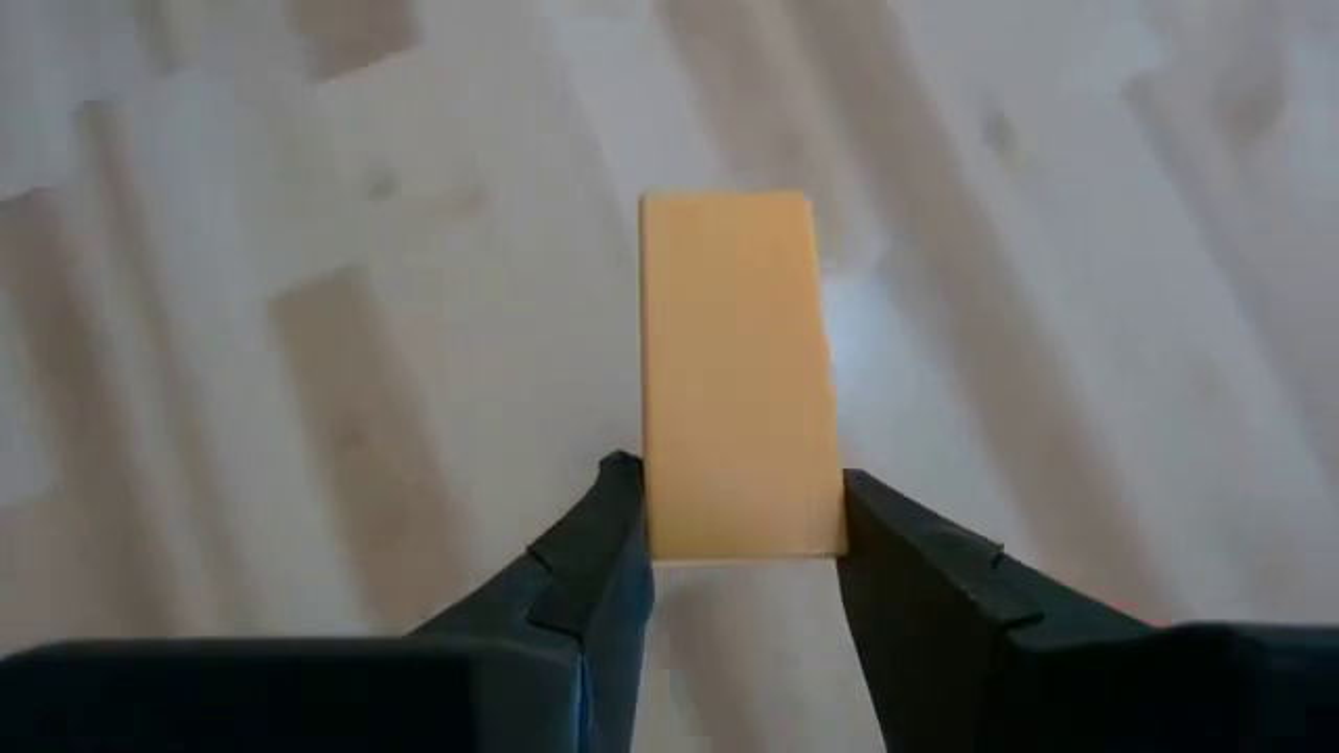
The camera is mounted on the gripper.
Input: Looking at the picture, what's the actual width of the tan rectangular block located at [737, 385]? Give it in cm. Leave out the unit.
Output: 2.8
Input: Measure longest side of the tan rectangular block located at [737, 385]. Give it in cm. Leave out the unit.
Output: 5.8
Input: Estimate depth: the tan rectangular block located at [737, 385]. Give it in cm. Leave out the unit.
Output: 10.4
